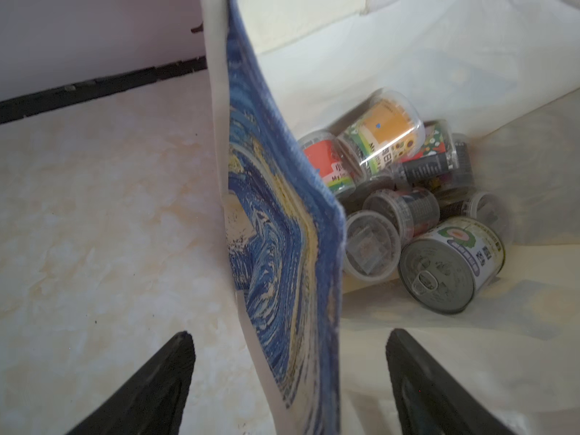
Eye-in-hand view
- Turned upside down by a half turn, would the image show the metal can @ (x=451, y=264) in its left half?
- Yes.
- If someone looks at a mirrored copy of this photo, which side, right or left, should they search for the metal can @ (x=451, y=264)?
- Left.
- Picture a shutter sliding up over the image from the bottom. Which gets covered first: the metal can @ (x=451, y=264) or the orange-labelled jar @ (x=381, y=128)?
- The metal can.
- Were the photo reflected across its vertical midline, where would the orange-labelled jar @ (x=381, y=128) end up, right or left?
- Left.
